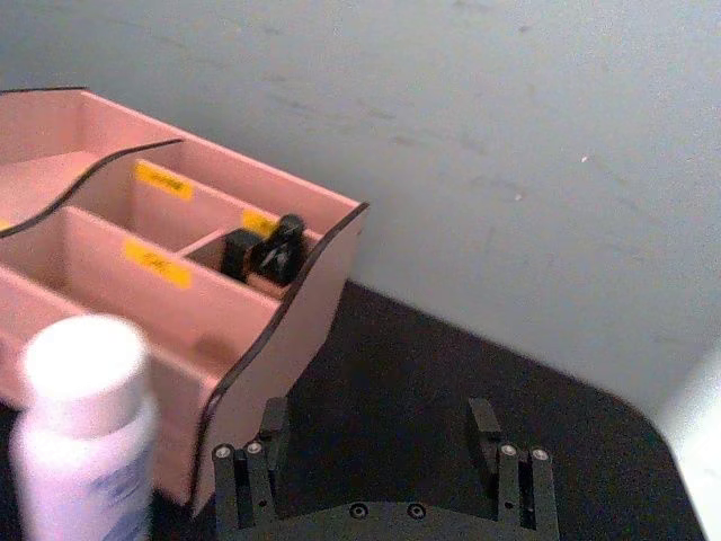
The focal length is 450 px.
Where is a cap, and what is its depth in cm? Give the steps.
Location: (86, 369)
Opposite edges: (86, 316), (86, 437)
Apparent span = 437 - 316 = 121 px
Real span ≈ 4.0 cm
Distance = focal length × real span / apparent span = 450 × 4.0 / 121 = 14.9 cm
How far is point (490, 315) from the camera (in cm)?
47.7
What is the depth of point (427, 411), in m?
0.364
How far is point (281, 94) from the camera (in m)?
0.452
